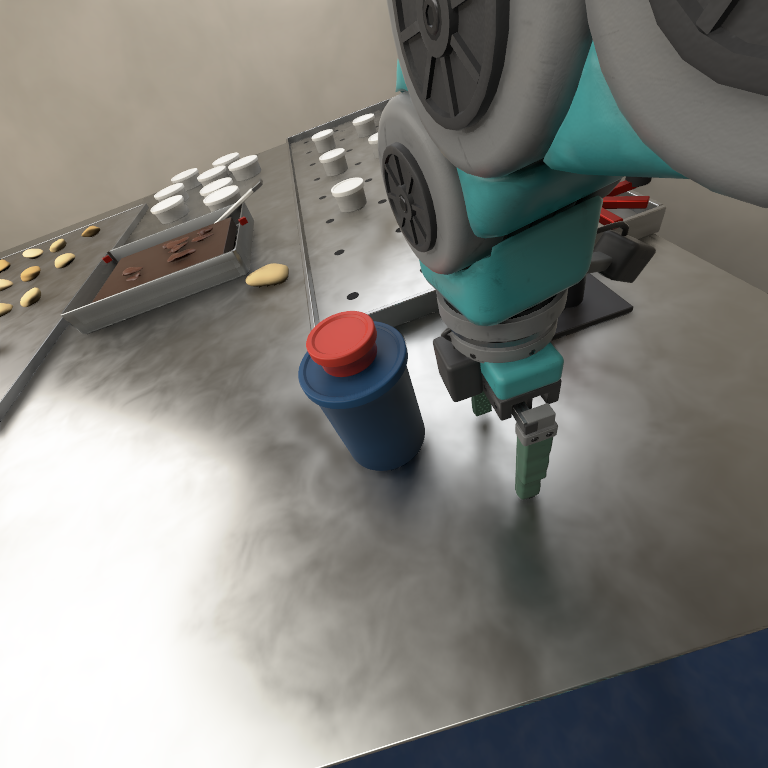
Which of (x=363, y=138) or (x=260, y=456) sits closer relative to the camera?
(x=260, y=456)

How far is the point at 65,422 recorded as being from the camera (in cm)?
56.0

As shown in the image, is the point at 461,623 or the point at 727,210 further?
the point at 727,210

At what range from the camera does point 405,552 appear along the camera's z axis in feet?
0.992

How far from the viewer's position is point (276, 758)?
0.781 ft

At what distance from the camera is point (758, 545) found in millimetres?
246

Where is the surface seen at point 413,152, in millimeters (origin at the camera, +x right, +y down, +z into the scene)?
(11, -83, 129)

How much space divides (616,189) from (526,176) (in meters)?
0.342

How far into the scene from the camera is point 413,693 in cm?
24.2

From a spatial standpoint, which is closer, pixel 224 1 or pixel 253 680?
pixel 253 680

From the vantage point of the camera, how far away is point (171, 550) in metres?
0.362

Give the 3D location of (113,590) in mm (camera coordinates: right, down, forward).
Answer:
(-263, 201, 349)

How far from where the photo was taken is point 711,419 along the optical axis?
1.013 ft

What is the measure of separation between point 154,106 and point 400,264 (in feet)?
6.119

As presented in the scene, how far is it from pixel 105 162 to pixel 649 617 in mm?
2479

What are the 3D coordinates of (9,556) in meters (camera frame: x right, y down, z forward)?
(-0.429, 0.198, 0.412)

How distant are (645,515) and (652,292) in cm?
27.9

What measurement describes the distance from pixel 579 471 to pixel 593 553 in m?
0.067

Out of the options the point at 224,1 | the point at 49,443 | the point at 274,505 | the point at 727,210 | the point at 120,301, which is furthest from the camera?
the point at 224,1

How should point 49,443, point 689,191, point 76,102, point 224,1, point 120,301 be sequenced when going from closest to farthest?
point 49,443
point 120,301
point 689,191
point 224,1
point 76,102

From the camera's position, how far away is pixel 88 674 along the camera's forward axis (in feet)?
0.998

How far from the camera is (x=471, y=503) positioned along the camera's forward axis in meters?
0.315

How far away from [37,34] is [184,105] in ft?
1.712
